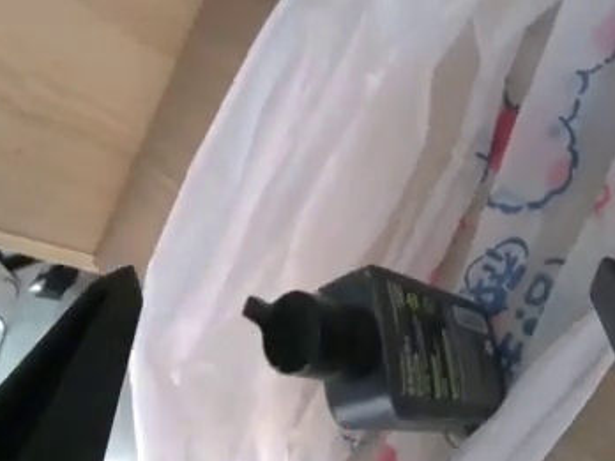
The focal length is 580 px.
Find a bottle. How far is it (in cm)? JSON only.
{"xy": [386, 338], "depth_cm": 21.8}
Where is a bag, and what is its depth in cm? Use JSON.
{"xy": [426, 172], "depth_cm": 33.2}
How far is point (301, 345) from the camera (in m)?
0.203
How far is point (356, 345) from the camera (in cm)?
21.6
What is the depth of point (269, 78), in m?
0.260
